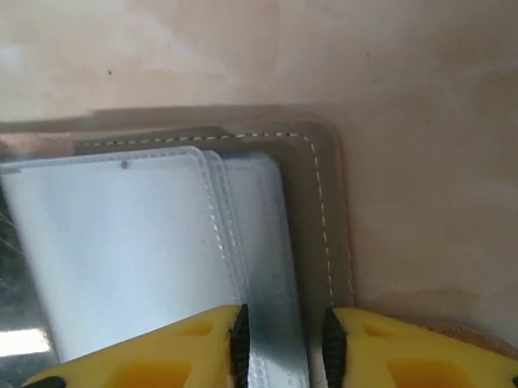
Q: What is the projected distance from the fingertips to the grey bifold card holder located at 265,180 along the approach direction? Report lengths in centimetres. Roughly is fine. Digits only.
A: 1
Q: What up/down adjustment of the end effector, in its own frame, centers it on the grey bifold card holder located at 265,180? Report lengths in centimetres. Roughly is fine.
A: 3 up
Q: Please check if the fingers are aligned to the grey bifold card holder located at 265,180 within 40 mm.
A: Yes
